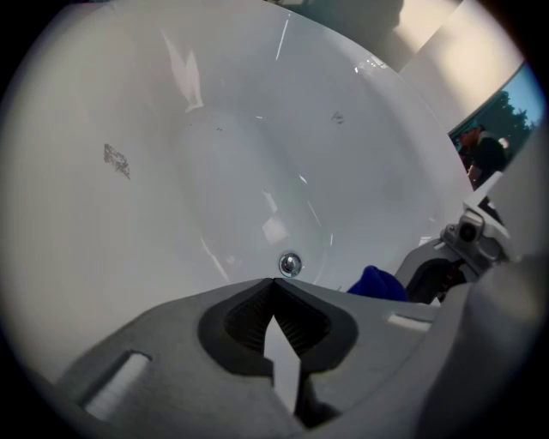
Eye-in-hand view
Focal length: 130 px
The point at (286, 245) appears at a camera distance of 0.37 metres.
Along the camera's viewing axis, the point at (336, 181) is 0.38 metres out.
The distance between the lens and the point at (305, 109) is 0.37 metres.
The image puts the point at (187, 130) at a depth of 0.37 metres.
